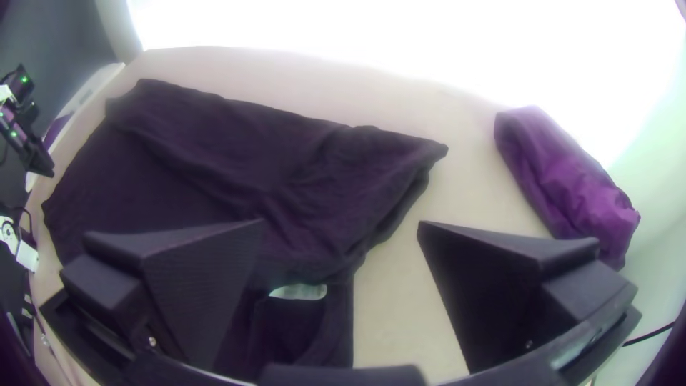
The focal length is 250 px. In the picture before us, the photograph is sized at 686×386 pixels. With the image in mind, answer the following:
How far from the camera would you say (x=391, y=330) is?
0.171 m

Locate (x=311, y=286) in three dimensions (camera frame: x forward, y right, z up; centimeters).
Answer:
(17.3, -2.5, -9.5)

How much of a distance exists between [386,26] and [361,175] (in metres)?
0.373

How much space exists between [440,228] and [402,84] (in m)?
0.329

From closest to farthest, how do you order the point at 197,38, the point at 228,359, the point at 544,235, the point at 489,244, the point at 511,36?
the point at 489,244, the point at 228,359, the point at 544,235, the point at 511,36, the point at 197,38

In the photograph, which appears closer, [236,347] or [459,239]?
[459,239]

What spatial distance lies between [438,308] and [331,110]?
27.1 centimetres

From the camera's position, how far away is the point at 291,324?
0.166 meters

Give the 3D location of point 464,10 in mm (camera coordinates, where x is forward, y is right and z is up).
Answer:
(361, 231, 294)

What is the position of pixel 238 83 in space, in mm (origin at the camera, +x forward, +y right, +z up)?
(379, -181, 137)

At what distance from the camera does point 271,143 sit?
10.93 inches

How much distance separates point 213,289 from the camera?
63mm

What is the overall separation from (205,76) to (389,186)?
1.339 ft

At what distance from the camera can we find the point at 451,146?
0.960ft

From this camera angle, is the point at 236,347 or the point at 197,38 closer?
the point at 236,347

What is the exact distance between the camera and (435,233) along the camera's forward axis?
0.288 feet

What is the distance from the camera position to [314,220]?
0.671ft

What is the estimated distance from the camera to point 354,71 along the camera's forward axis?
1.279ft

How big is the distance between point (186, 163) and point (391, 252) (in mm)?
254

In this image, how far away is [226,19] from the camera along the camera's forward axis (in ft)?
1.807

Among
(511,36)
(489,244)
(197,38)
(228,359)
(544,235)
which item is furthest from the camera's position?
(197,38)

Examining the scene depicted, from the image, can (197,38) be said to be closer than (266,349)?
No

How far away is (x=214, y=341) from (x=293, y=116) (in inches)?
10.69
